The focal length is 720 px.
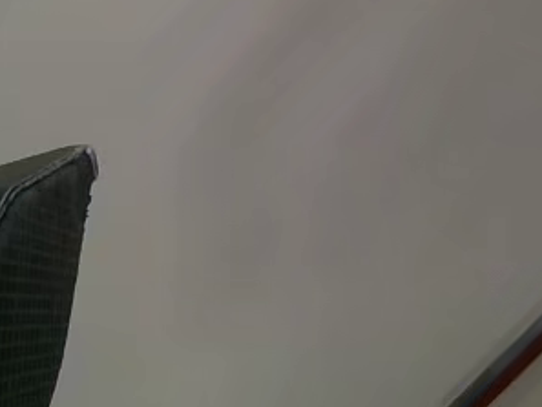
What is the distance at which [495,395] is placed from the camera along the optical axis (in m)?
0.133

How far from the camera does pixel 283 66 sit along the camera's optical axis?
0.166 metres

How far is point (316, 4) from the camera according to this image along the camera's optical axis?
0.548ft

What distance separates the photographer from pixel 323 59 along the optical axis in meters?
0.163

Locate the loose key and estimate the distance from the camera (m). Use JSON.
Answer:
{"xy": [531, 354], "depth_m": 0.132}

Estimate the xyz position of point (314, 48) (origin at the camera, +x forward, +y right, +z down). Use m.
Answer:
(0.164, 0.010, -0.036)

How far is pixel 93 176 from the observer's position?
102 mm

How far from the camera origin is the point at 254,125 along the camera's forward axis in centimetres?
16.2

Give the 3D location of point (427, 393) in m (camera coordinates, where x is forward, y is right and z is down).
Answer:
(0.136, 0.028, 0.034)

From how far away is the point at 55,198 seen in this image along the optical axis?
0.087m

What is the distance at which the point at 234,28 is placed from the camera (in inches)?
6.77
